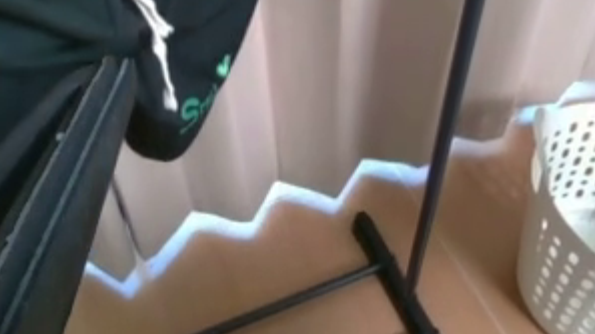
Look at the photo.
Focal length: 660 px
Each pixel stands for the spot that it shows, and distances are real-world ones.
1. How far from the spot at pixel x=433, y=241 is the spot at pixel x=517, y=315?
Straight line: 22 centimeters.
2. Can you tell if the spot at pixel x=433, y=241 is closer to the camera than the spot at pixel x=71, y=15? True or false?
false
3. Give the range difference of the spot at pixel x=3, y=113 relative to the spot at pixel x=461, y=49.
Something like -34 centimeters.
